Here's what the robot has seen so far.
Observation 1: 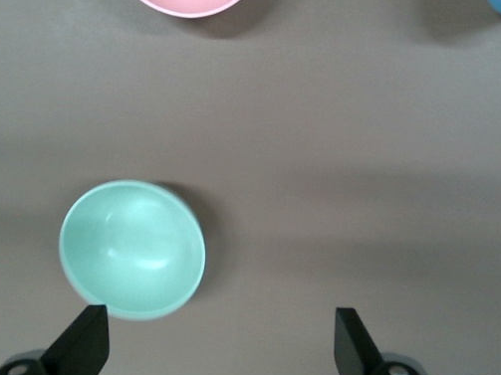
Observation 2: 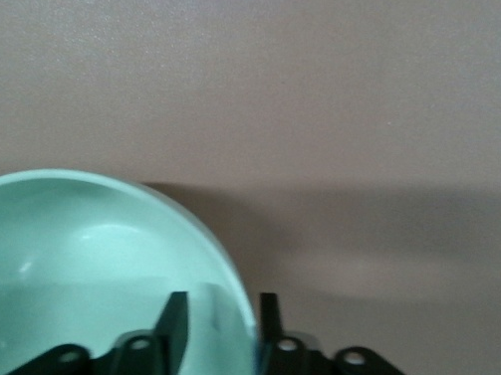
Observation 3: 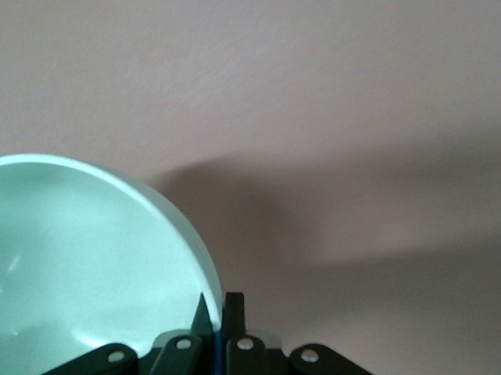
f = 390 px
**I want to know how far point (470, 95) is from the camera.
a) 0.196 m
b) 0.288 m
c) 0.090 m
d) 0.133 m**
a

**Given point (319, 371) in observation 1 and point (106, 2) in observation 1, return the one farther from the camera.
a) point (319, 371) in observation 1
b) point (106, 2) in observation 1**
a

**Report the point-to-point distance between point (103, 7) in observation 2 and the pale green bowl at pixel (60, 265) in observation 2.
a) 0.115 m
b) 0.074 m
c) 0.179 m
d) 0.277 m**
a

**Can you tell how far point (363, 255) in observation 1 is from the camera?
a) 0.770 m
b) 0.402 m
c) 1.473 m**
b

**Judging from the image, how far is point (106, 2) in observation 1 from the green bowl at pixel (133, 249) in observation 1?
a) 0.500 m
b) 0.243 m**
b

